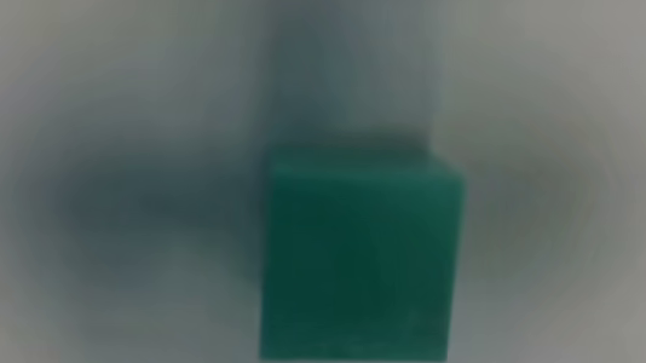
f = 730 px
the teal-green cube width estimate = 1.6 inches
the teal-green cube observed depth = 6.3 inches
